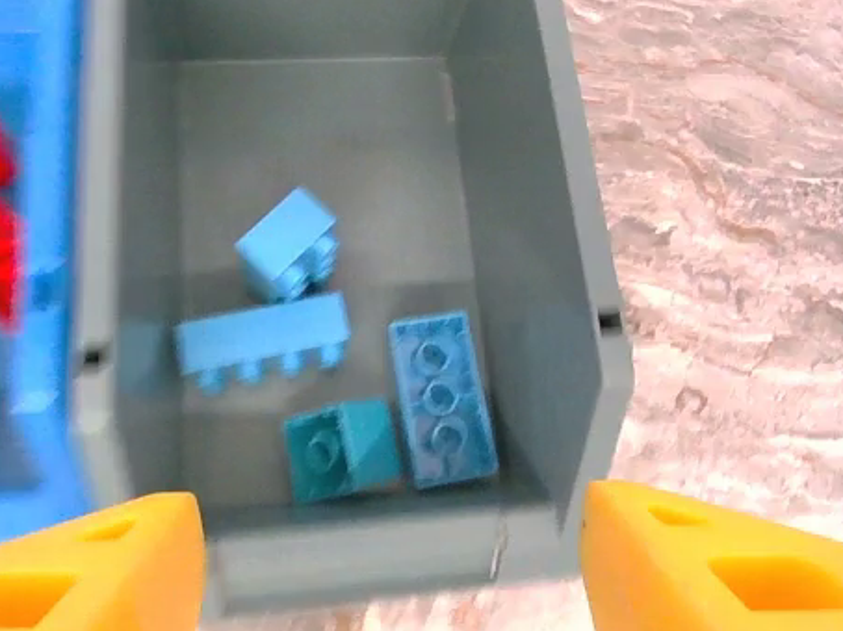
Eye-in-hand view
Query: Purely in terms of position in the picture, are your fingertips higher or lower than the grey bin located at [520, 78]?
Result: lower
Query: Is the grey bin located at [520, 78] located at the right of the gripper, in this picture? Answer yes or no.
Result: yes
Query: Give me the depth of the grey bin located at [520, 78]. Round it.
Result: about 26cm
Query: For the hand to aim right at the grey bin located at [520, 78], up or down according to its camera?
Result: up
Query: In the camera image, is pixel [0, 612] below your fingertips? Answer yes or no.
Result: yes
